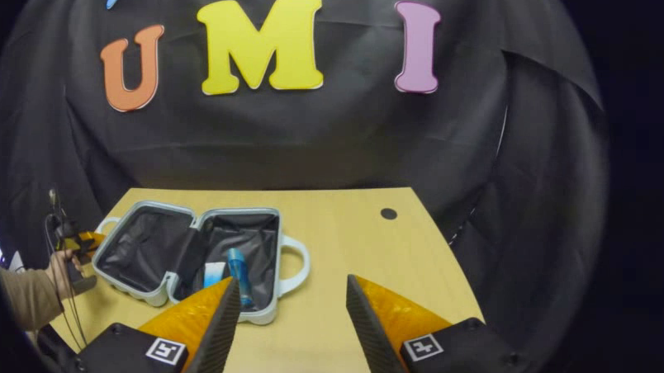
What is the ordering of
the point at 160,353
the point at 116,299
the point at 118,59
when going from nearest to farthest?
the point at 160,353, the point at 116,299, the point at 118,59

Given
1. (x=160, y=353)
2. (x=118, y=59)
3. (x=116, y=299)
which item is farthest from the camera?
(x=118, y=59)

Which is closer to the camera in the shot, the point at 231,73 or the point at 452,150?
the point at 231,73

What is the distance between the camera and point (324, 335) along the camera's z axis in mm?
464

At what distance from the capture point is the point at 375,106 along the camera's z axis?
2.722 ft

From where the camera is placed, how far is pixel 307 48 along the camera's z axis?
28.15 inches

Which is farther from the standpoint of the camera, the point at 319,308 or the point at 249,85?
the point at 249,85

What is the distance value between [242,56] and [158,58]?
30.3 cm

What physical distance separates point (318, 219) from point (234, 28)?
71.7 centimetres

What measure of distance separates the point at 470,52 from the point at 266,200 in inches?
37.16

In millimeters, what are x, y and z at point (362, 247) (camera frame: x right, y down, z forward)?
(85, 182, 713)

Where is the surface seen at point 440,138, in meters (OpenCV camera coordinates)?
(0.401, -0.199, 0.925)

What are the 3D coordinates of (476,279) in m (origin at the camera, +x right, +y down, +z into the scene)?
(0.743, 0.503, 1.140)

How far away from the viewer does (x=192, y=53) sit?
2.234 ft

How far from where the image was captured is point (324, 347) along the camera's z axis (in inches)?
17.29

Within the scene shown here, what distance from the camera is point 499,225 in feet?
3.43

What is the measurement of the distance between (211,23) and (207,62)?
5.87 inches

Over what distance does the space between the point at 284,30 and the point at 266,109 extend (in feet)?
0.96

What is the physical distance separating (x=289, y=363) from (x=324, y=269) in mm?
279

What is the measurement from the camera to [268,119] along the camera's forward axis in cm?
81.1

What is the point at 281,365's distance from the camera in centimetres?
39.2

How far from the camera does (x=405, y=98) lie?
2.732 ft

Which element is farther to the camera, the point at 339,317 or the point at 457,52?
the point at 457,52
